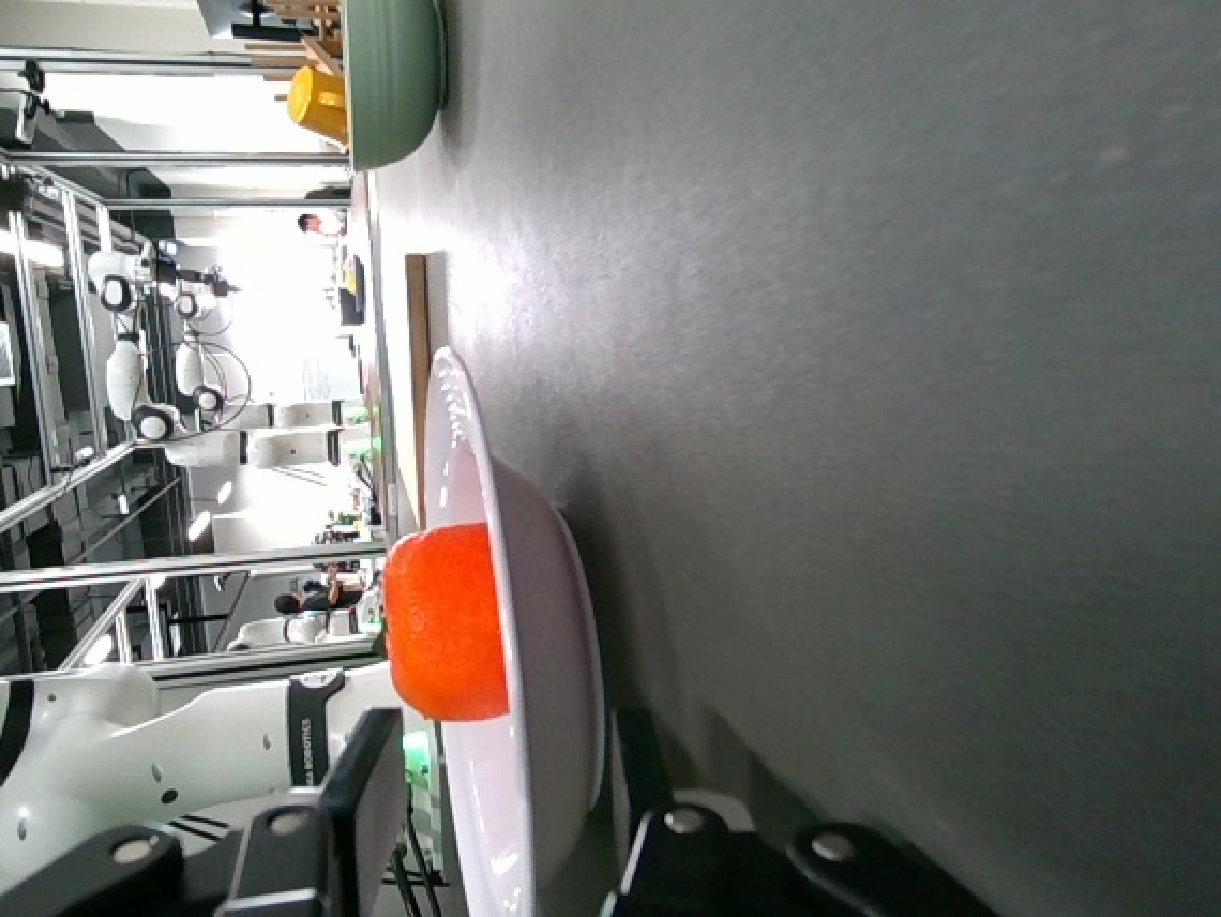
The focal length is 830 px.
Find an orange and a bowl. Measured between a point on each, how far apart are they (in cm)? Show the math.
Orange: at (446, 624), depth ≈ 21.6 cm
Bowl: at (390, 54), depth ≈ 45.2 cm
Gap across the image ≈ 27.6 cm
Depth gap = 45.2 − 21.6 = 23.6 cm
Distance = √(gap across the image² + depth gap²) = √(27.6² + 23.6²) = 36.3 cm
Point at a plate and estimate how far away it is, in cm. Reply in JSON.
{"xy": [536, 603], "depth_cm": 20.7}
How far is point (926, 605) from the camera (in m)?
0.102
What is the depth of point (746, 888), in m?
0.108
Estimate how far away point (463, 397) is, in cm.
23.9
